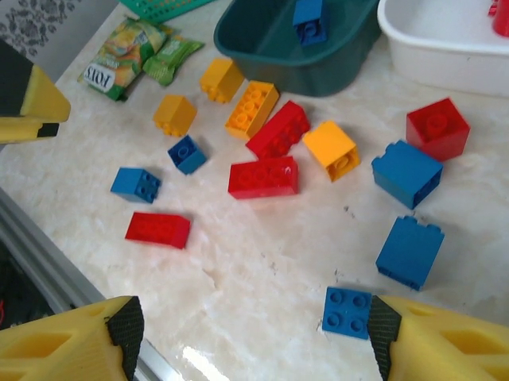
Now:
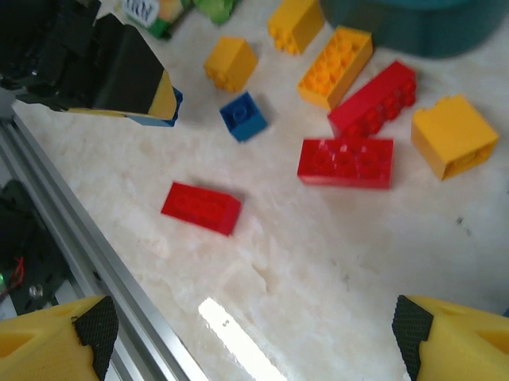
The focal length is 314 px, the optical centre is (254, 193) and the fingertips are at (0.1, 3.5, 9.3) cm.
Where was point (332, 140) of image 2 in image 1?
[251, 162]
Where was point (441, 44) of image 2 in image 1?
[321, 86]
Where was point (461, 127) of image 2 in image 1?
[333, 141]
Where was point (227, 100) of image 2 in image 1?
[173, 143]
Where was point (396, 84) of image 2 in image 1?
[291, 117]
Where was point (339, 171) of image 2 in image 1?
[258, 184]
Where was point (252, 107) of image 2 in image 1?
[192, 146]
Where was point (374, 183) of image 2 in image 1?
[284, 190]
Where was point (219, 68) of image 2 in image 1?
[164, 119]
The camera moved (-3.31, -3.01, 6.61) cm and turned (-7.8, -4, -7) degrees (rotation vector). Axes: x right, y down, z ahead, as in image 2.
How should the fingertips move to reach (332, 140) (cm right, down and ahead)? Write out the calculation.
Match in image 1: (251, 162)
Lens distortion: small
With the camera's turn undone = (251, 162) rotated by (7.8, 4, 7) degrees = (280, 119)
Disparity in x = 280 − 332 = -52 px
Pixels from centre = 280 − 254 = 26 px
Depth = (focal length × move right − pixels from centre × move ahead) / disparity = (314 × (-3.31) − 26 × 6.61) / (-52) = (-1039.34 − 171.86) / (-52) = -1211.2 / (-52) = 23.3 cm
Right of the camera = (x − centre x) × depth / focal length = (332 − 254) × 23.3 / 314 = 5.8 cm
Down from the camera = (y − centre y) × depth / focal length = (140 − 193) × 23.3 / 314 = -3.9 cm
Offset = (right, down, depth) − fingertips = (5.8, -3.9, 23.3) − (0.1, 3.5, 9.3) = (5.7, -7.4, 14.0) cm
Between the fingers? no
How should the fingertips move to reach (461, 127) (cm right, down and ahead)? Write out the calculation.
Match in image 1: (333, 141)
Lens distortion: small
With the camera's turn undone = (333, 141) rotated by (7.8, 4, 7) degrees = (368, 106)
Disparity in x = 368 − 461 = -93 px
Pixels from centre = 368 − 254 = 114 px
Depth = (focal length × move right − pixels from centre × move ahead) / disparity = (314 × (-3.31) − 114 × 6.61) / (-93) = (-1039.34 − 753.54) / (-93) = -1792.88 / (-93) = 19.3 cm
Right of the camera ≈ 12.9 cm
Down from the camera ≈ -4.1 cm
Offset = (right, down, depth) − fingertips = (12.9, -4.1, 19.3) − (0.1, 3.5, 9.3) = (12.8, -7.6, 10.0) cm
Between the fingers? no
